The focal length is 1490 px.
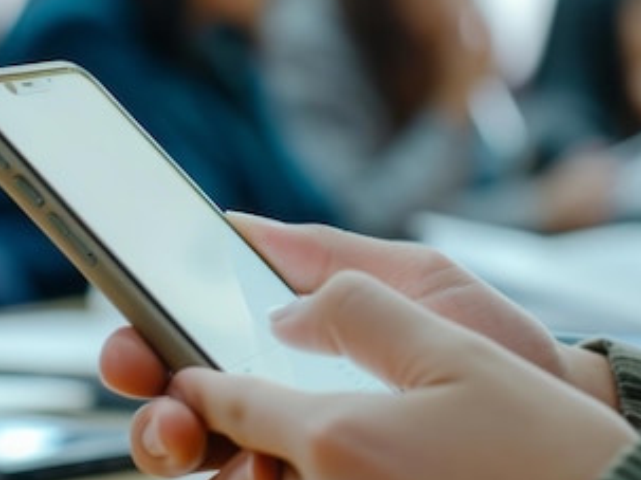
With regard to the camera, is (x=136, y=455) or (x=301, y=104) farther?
(x=301, y=104)

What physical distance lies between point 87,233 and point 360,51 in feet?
6.18

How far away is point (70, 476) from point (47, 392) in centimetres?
18

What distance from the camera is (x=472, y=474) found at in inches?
13.1

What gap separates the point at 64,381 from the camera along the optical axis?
797mm

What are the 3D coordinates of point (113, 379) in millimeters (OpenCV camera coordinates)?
(-60, 40, 432)

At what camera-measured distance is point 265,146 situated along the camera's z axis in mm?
2101

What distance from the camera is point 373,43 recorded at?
2295 millimetres

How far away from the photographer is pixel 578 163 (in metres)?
2.36

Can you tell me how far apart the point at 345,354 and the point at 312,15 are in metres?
1.93

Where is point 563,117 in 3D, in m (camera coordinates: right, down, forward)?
(0.57, -0.29, 3.50)

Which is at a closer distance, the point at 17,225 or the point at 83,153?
the point at 83,153

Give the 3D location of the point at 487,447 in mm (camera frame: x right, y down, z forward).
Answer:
(38, 47, 335)

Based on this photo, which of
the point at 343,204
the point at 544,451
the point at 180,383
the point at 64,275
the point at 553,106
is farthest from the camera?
the point at 553,106

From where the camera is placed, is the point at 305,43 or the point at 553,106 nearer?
the point at 305,43

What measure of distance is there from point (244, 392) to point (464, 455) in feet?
0.22

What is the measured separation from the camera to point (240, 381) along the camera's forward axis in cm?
38

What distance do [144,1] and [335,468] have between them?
1732mm

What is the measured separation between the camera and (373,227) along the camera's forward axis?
79.6 inches

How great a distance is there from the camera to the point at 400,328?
0.36m

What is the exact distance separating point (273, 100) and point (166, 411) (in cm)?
193

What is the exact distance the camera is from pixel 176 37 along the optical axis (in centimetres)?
206

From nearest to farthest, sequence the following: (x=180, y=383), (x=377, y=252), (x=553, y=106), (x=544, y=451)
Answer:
(x=544, y=451) → (x=180, y=383) → (x=377, y=252) → (x=553, y=106)
